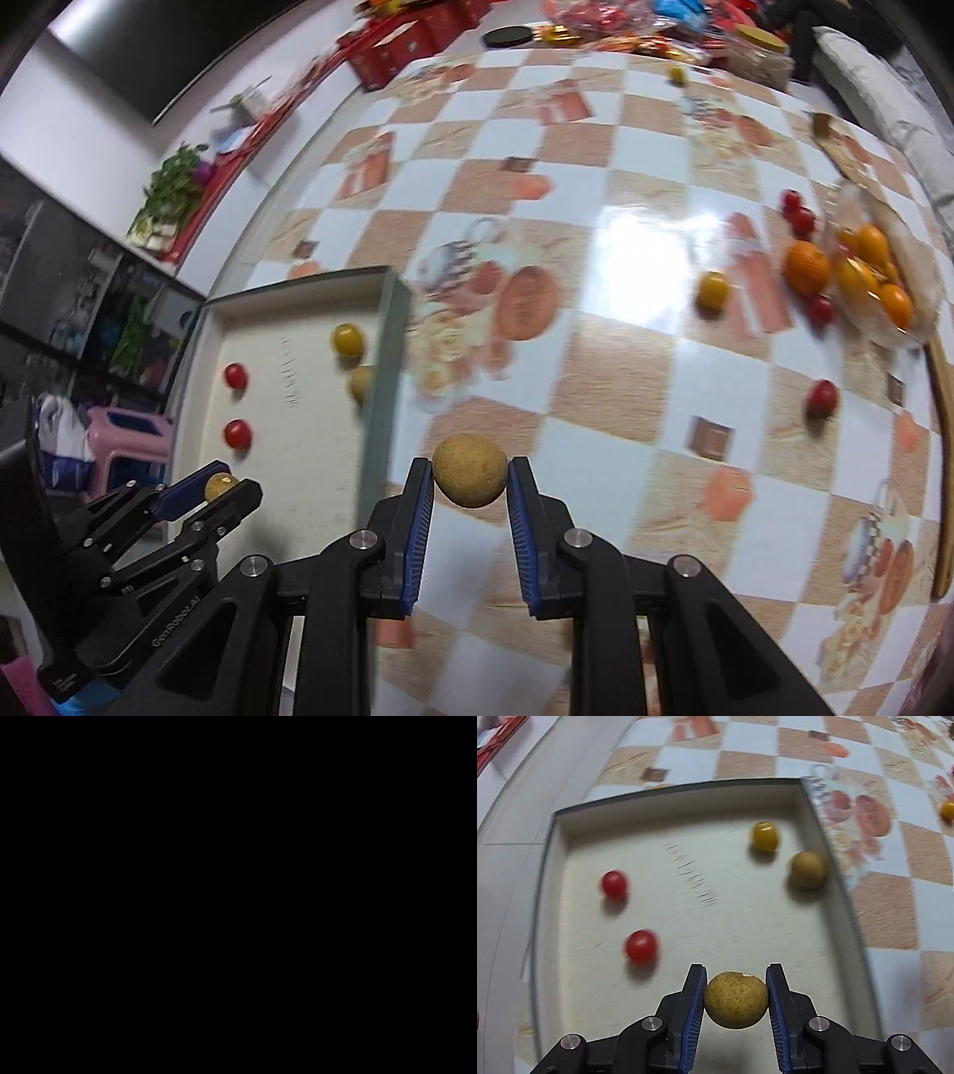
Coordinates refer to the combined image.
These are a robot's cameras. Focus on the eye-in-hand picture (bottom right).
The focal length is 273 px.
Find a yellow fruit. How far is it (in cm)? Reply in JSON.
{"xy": [763, 835], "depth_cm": 19.5}
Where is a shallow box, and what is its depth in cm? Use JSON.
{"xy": [672, 797], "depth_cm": 19.9}
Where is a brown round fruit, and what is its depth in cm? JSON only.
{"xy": [736, 999], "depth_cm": 10.1}
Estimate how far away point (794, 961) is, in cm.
17.8
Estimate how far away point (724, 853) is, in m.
0.207
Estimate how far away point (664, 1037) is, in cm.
7.5
